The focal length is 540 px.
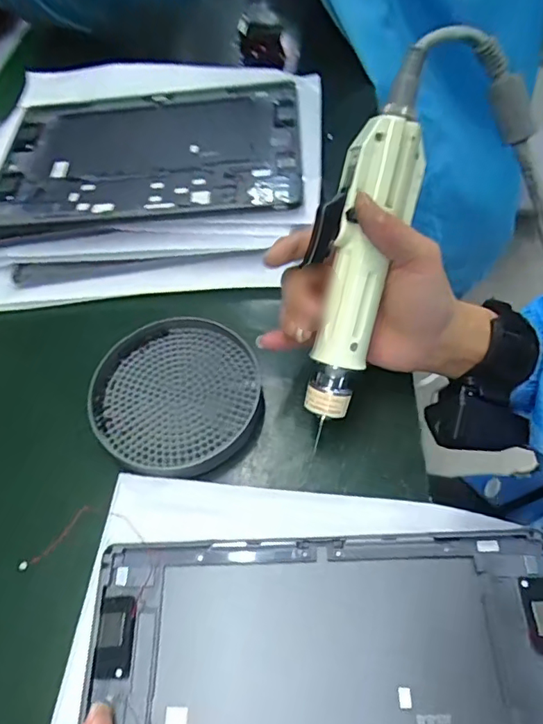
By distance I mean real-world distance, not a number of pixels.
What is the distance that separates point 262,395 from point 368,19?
470mm

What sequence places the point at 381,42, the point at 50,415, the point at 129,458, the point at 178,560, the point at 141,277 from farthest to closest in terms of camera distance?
the point at 381,42 → the point at 141,277 → the point at 50,415 → the point at 129,458 → the point at 178,560

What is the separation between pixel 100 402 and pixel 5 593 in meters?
0.127

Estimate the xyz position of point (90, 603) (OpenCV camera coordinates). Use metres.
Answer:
(-0.102, 0.136, 0.301)

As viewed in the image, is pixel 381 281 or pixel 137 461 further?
pixel 137 461

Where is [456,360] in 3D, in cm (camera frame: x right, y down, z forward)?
(11.8, -0.1, 34.1)

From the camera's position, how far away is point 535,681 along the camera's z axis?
0.271 metres

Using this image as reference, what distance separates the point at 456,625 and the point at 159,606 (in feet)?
0.536

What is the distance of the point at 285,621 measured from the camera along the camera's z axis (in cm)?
29.6

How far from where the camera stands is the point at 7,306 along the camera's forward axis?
16.86 inches

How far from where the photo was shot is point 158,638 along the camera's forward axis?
0.964 ft

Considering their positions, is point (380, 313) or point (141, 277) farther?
point (141, 277)

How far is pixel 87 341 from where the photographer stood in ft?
1.366

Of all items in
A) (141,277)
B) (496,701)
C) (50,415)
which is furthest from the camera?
(141,277)

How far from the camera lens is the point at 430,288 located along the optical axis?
0.299 metres

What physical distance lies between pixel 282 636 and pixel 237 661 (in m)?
0.027

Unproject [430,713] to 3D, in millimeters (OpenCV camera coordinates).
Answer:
(80, 176, 267)

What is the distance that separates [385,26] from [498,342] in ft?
1.407

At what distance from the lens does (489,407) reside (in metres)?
0.351

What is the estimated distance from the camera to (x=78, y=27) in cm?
59.6

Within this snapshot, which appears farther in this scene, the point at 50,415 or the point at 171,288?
the point at 171,288

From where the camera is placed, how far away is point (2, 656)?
0.301m

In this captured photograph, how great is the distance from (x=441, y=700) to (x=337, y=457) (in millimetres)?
138
